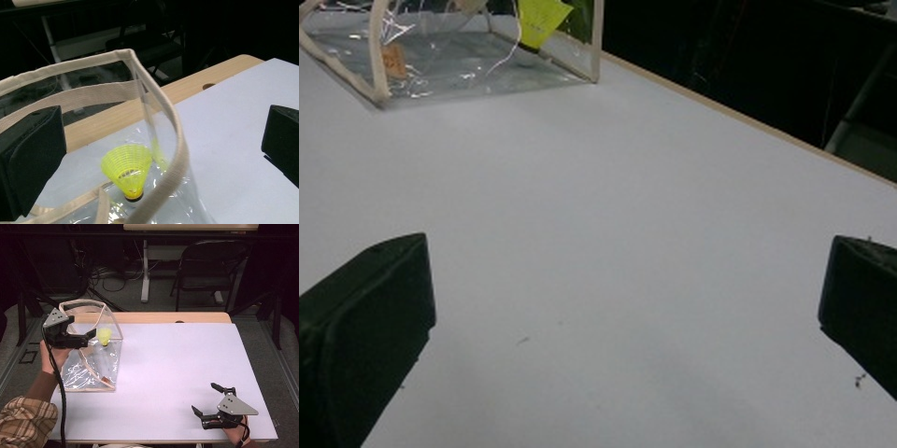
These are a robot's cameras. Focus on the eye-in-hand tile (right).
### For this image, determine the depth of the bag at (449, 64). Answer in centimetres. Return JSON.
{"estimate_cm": 39.8}

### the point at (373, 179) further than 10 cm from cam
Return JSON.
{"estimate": true}

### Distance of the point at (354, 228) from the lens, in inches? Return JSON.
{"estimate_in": 8.3}

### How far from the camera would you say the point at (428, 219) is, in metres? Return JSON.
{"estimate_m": 0.227}

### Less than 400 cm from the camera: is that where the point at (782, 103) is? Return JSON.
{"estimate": true}

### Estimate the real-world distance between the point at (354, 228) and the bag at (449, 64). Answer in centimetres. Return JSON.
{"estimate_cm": 24.9}

